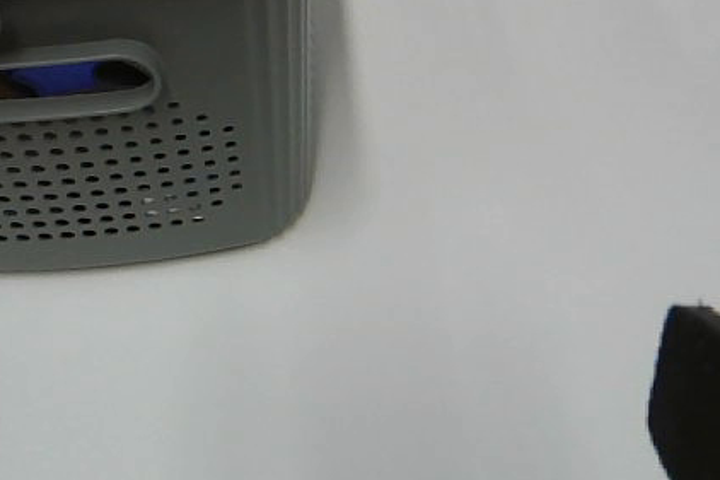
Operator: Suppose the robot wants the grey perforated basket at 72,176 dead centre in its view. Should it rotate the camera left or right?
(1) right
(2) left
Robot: 2
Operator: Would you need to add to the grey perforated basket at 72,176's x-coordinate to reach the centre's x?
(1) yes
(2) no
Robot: 1
